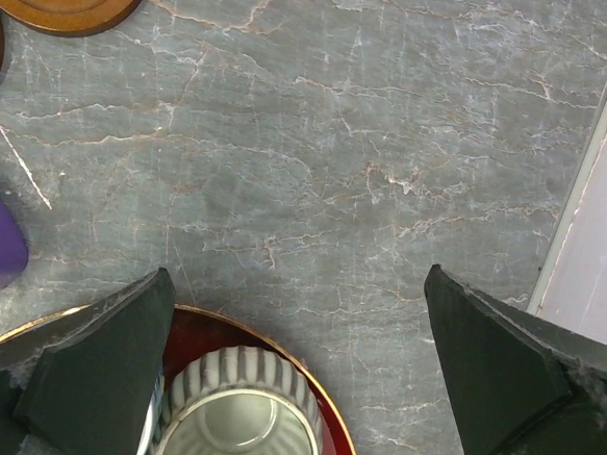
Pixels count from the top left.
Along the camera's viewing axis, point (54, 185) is 11 in out.
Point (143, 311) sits 5 in from the camera.
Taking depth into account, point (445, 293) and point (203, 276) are 8 in apart.
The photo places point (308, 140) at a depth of 13 in.
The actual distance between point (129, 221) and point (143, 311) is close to 8 in.
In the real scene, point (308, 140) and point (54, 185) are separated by 7 in, point to point.
